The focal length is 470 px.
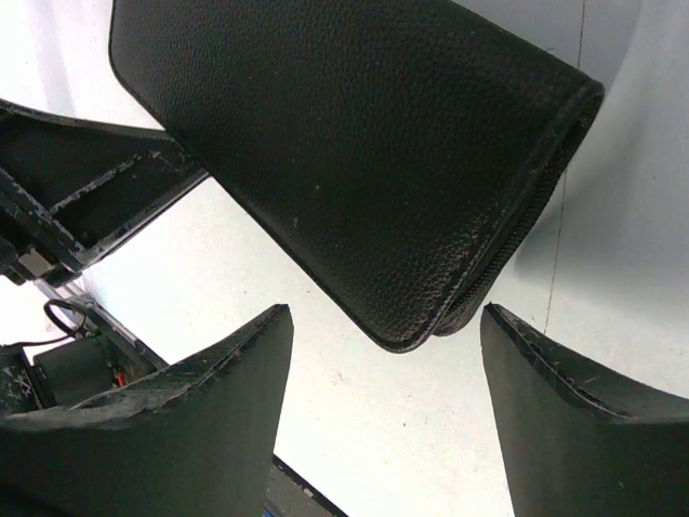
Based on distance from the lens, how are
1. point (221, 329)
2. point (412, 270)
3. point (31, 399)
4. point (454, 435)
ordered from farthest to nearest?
1. point (31, 399)
2. point (221, 329)
3. point (454, 435)
4. point (412, 270)

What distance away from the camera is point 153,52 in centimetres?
21.5

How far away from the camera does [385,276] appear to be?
0.153 metres

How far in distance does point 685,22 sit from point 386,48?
0.247ft

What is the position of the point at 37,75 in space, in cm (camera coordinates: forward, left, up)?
(44.4, 27.6, 16.5)

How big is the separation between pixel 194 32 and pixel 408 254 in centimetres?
12.9

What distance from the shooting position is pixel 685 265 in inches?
4.46

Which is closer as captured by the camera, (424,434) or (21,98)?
(424,434)

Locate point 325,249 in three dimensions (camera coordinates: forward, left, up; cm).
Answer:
(17.0, 0.7, 0.3)

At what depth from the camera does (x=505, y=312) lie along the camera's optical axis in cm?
13.0

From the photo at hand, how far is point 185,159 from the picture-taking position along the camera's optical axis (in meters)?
0.227

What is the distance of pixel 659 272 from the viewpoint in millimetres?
118

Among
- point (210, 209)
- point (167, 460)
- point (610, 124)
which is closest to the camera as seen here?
point (167, 460)

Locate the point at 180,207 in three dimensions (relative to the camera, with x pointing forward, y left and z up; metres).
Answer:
(0.314, 0.106, 0.033)

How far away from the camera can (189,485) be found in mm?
76

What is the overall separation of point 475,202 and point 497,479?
12.3 centimetres

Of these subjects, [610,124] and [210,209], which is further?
[210,209]

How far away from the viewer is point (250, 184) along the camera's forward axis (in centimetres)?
19.1

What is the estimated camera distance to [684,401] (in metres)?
0.070

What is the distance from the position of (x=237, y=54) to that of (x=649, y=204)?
150 mm

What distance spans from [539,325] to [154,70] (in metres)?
0.191

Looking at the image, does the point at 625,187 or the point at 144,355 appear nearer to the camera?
the point at 625,187

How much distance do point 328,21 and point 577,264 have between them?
108 millimetres
